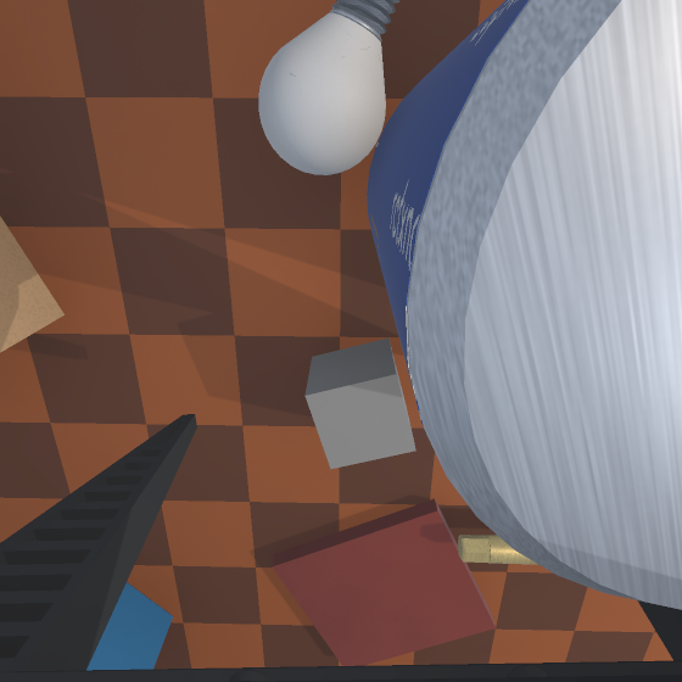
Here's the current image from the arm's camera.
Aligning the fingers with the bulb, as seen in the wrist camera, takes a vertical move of 86 mm up.
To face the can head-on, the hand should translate 10 mm to the right and 64 mm up.
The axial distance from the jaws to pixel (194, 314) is 25 mm.
